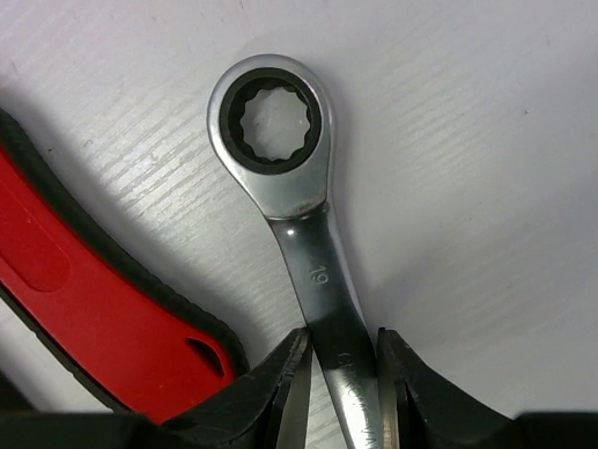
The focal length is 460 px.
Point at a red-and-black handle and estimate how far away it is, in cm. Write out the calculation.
Location: (82, 301)
Edges: (25, 322), (108, 236)
Apparent size = sqrt((108 - 25)^2 + (322 - 236)^2) = 120 px
True size: about 3.2 cm
Depth = focal length * true size / apparent size = 460 * 3.2 / 120 = 12.3 cm
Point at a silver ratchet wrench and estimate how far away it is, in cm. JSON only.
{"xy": [307, 243], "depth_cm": 13.0}
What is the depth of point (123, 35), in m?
0.127
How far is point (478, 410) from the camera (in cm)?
8.1
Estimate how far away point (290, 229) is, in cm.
13.0
